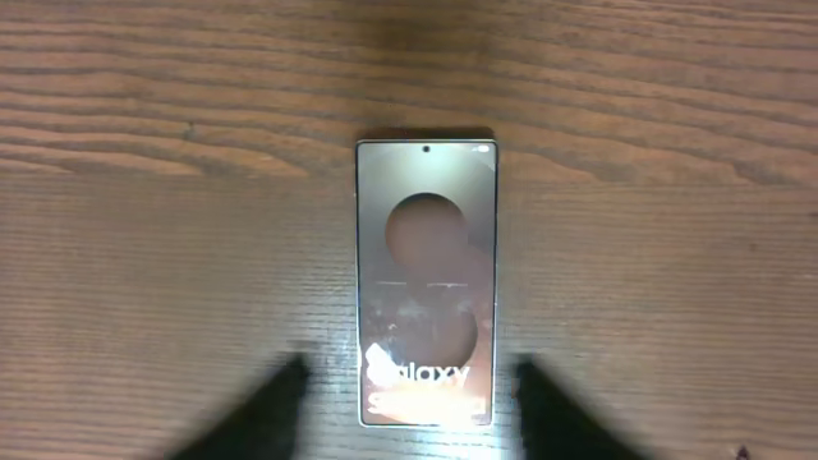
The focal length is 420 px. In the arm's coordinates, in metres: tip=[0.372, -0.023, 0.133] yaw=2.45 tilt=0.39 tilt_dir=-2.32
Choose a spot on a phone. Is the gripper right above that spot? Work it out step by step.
Phone: at (426, 243)
Going straight down, the gripper lands at: (404, 275)
Error right in the image: about 0.012 m
Error up in the image: about 0.018 m
Image right, in the arm's axes = (cos(yaw), sin(yaw)) = (cos(2.45), sin(2.45)) = (-0.770, 0.638)
Image up, in the arm's axes = (-sin(yaw), cos(yaw)) = (-0.638, -0.770)
Move = error right * image right + error up * image up = 0.012 * (-0.770, 0.638) + 0.018 * (-0.638, -0.770) = (-0.021, -0.006) m
New position = tip + move = (0.372, -0.023) + (-0.021, -0.006) = (0.351, -0.029) m
Distance to move = sqrt((-0.021)^2 + (-0.006)^2) = 0.022 m
Lined up (within 0.02 m)? 0.022 >= 0.02, so no
